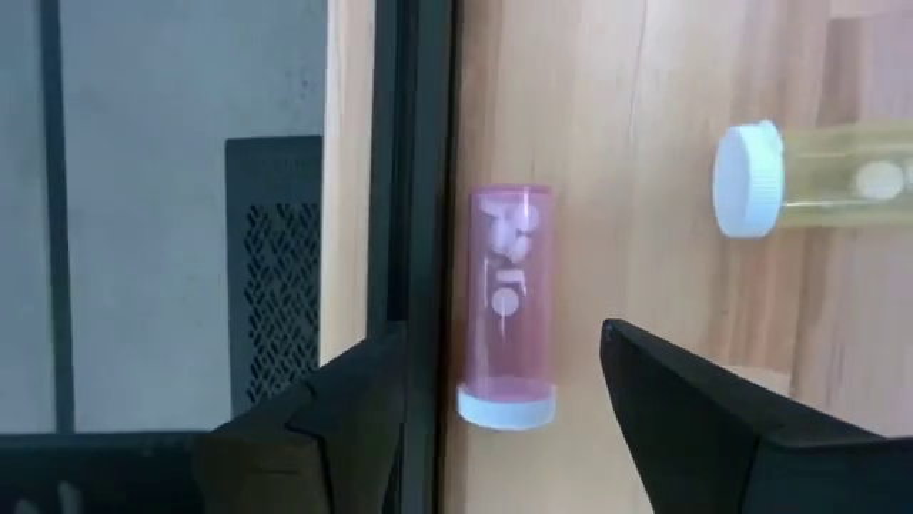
how far to strafe and how far to raise or lower to aim at the white-capped yellow bottle at 819,177
[A] 82 millimetres right / 35 millimetres down
[B] 82 millimetres left / 35 millimetres up
[C] 82 millimetres left / 35 millimetres down
[D] 82 millimetres right / 35 millimetres up
Answer:
D
Before grasping the white cap at 749,173, does the gripper need to go left?
[A] Yes
[B] No
Answer:
B
Fingertips to the pink bottle at 505,394: how far?
[A] 16 millimetres
[B] 30 millimetres
[C] 8 millimetres
Answer:
B
